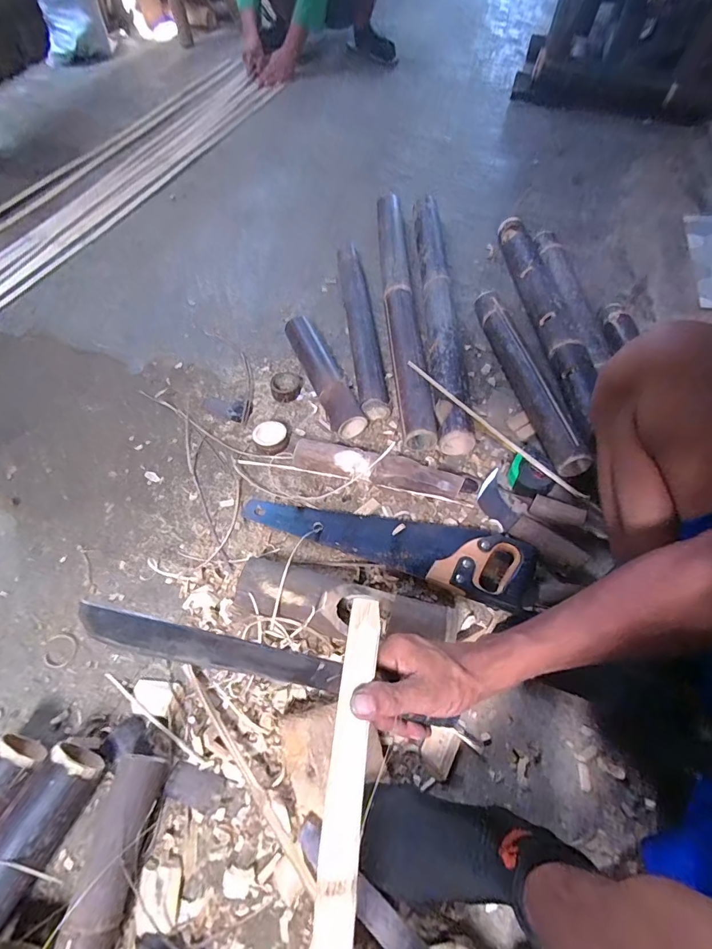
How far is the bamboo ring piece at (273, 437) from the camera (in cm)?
78.0
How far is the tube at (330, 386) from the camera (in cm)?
83.4
